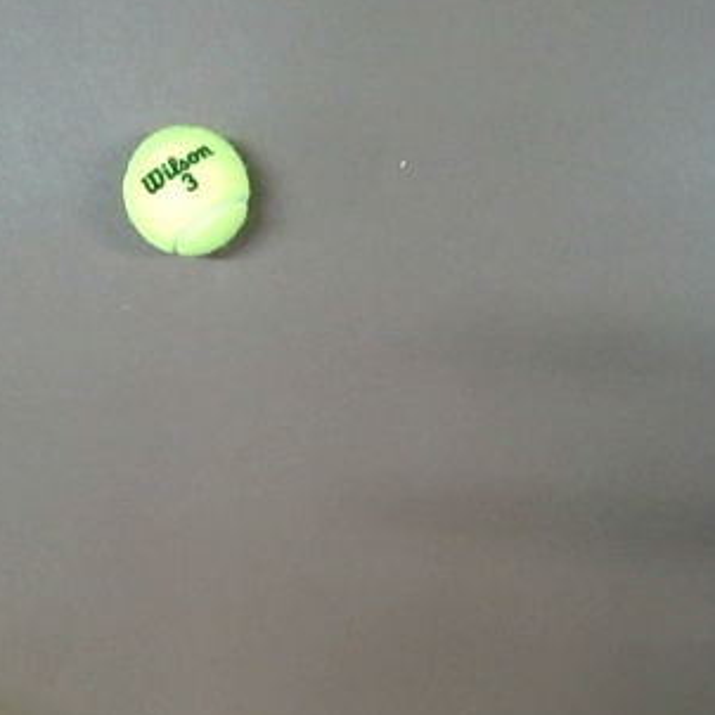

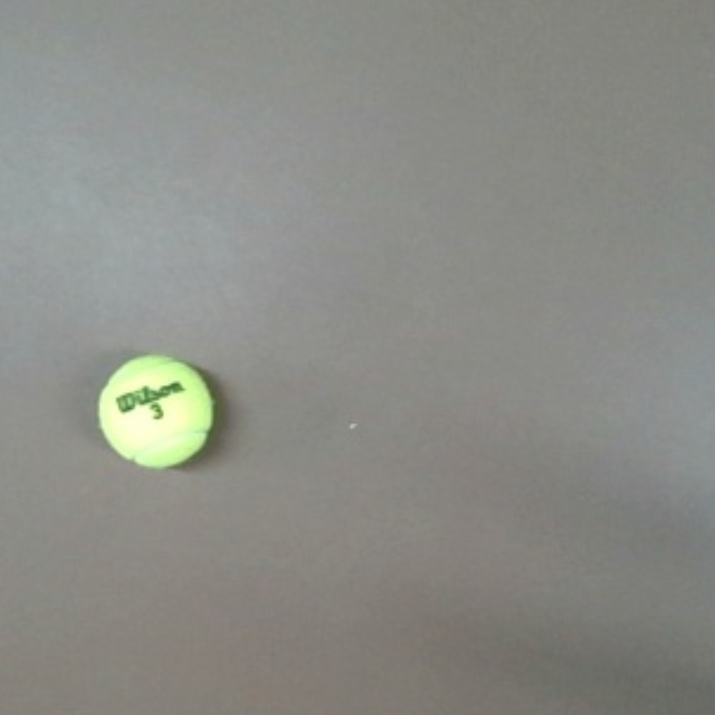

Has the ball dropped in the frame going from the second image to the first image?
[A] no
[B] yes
A
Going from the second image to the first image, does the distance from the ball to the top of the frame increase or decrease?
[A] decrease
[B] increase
A
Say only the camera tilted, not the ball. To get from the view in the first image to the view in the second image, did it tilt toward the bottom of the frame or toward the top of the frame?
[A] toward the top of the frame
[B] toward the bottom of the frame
A
